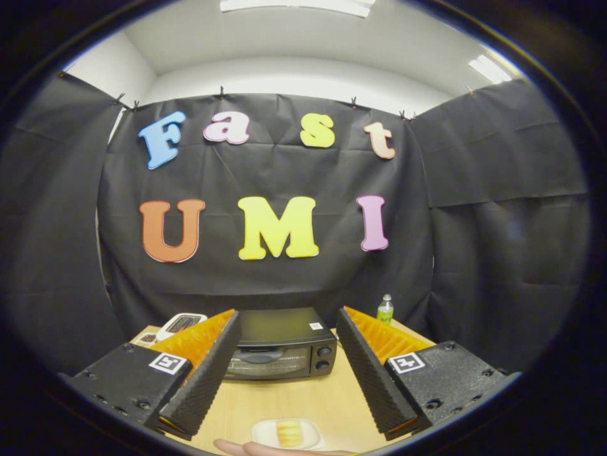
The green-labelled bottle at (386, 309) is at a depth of 636 mm.
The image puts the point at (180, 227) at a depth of 776 mm.
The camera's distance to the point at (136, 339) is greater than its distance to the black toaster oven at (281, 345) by 88 mm.
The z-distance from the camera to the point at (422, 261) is 1031 mm.
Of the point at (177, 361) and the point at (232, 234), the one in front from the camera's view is the point at (177, 361).
